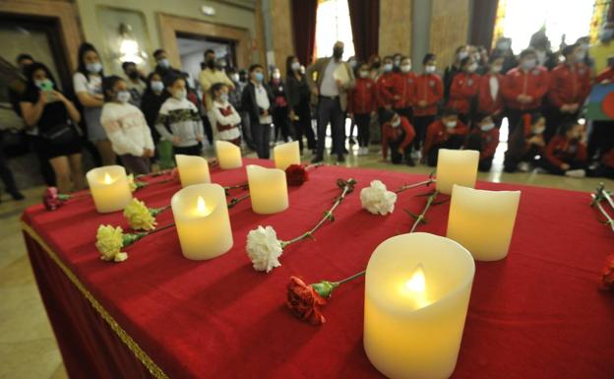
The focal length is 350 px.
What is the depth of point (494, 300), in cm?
35.8
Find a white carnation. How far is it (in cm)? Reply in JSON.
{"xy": [264, 248], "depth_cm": 42.2}
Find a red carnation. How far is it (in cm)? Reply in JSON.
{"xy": [305, 302], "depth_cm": 34.2}
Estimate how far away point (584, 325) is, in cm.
32.5
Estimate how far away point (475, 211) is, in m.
0.426
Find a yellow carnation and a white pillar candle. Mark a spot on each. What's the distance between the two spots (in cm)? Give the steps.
Yellow carnation: at (110, 243), depth ≈ 48.5 cm
White pillar candle: at (202, 221), depth ≈ 45.5 cm
Difference across the image ≈ 13.8 cm
Depth difference = 48.5 - 45.5 = 3.0 cm
Straight-line distance = √(difference across the image² + depth difference²) = √(13.8² + 3.0²) = 14.1 cm
